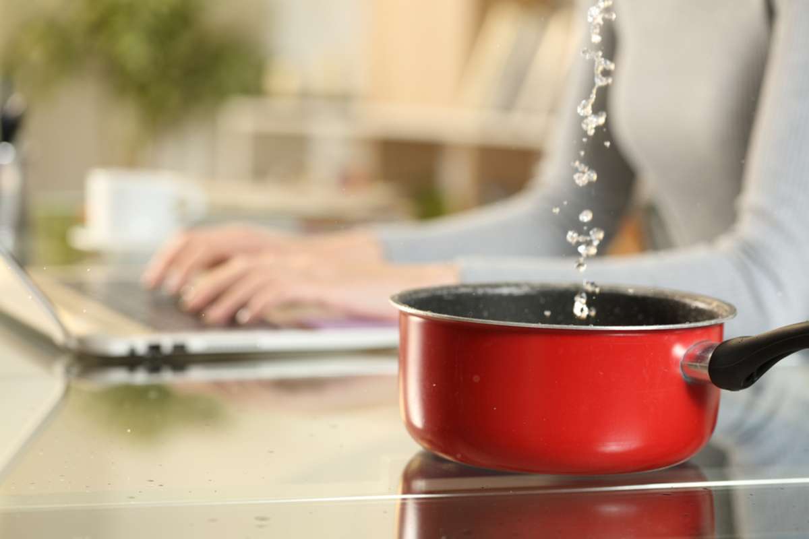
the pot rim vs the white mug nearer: the pot rim
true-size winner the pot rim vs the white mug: the pot rim
